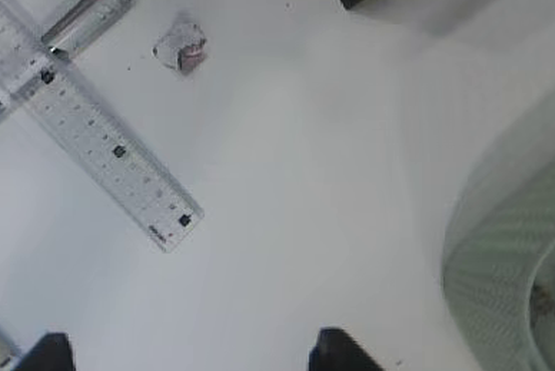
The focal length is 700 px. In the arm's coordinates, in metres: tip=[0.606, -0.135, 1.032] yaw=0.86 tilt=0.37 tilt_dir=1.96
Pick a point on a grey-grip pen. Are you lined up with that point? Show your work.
Grey-grip pen: pixel (105, 5)
Going straight down, the gripper lands at: (98, 207)
Offset right in the picture ≈ 0.005 m
Offset up in the picture ≈ 0.101 m
Picture right, in the arm's axes = (cos(yaw), sin(yaw)) = (cos(0.86), sin(0.86)) = (0.652, 0.758)
Picture up, in the arm's axes = (-sin(yaw), cos(yaw)) = (-0.758, 0.652)
Move = offset right · picture right + offset up · picture up = 0.005 · (0.652, 0.758) + 0.101 · (-0.758, 0.652) = (-0.073, 0.070) m
New position = tip + move = (0.606, -0.135) + (-0.073, 0.070) = (0.533, -0.065) m
Length of the move = √((-0.073)² + 0.070²) = 0.101 m
Lined up (within 0.02 m)? 0.101 ≥ 0.02, so no
